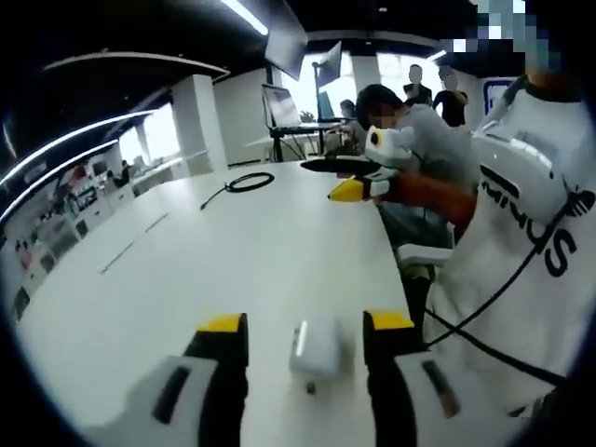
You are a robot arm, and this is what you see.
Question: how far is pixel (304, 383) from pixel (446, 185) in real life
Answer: Somewhere around 395 mm.

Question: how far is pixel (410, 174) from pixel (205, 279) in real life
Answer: Somewhere around 377 mm.

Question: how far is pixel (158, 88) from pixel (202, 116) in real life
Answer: Somewhere around 1594 mm.

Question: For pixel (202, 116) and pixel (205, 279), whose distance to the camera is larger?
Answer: I think pixel (202, 116).

